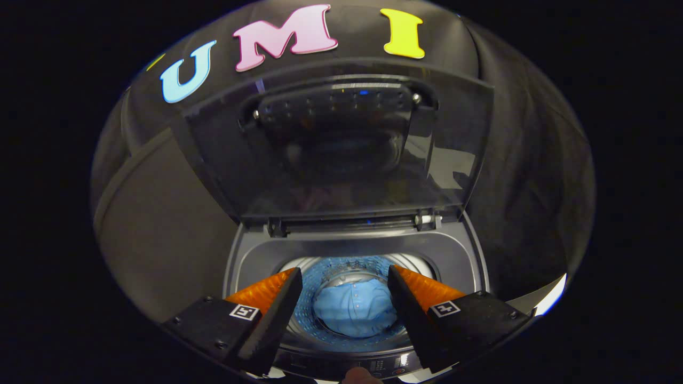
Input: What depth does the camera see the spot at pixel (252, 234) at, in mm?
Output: Roughly 246 millimeters from the viewpoint.
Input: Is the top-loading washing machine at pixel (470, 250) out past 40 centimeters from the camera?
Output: No.
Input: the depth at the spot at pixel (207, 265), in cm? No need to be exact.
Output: Maybe 19 centimeters.
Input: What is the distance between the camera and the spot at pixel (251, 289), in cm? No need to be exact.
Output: It's roughly 9 centimeters from the lens.
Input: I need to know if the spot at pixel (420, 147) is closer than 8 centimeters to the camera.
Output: No.
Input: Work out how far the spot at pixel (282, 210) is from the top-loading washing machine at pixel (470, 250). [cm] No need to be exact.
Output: It's about 27 centimeters.
